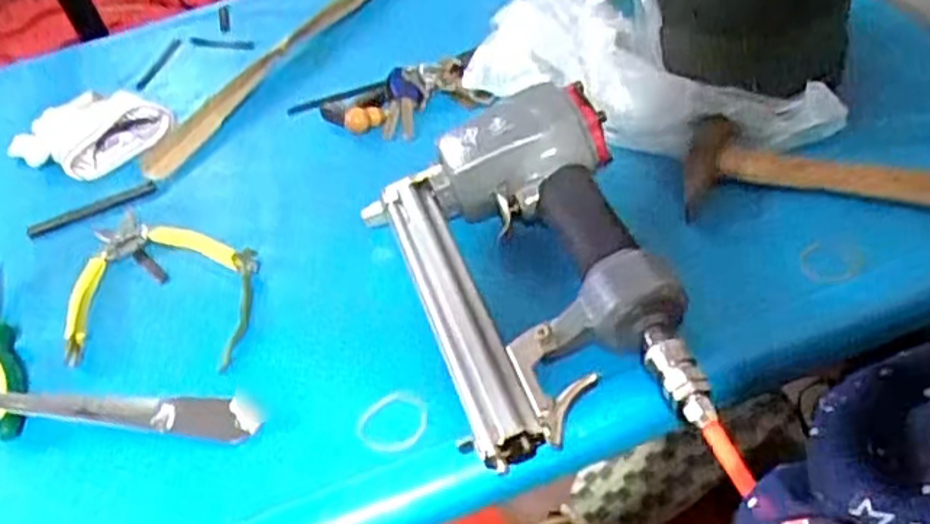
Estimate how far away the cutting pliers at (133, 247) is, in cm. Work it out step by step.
Edges: (69, 294), (254, 294)
Real size across the line of sight ≈ 12.3 cm
Apparent size = 254 − 69 = 185 px
Focal length ≈ 850 px
Depth = focal length × real size / apparent size = 850 × 12.3 / 185 = 56.5 cm
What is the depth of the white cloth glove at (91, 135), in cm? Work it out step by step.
Edges: (29, 166), (156, 103)
Real size across the line of sight ≈ 11.5 cm
Apparent size = √((156 − 29)² + (166 − 103)²) = 142 px
Depth = focal length × real size / apparent size = 850 × 11.5 / 142 = 68.8 cm
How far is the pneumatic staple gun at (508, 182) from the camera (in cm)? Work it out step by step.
Edges: (439, 137), (569, 411)
Real size across the line of sight ≈ 18.1 cm
Apparent size = √((569 − 439)² + (411 − 137)²) = 303 px
Depth = focal length × real size / apparent size = 850 × 18.1 / 303 = 50.8 cm
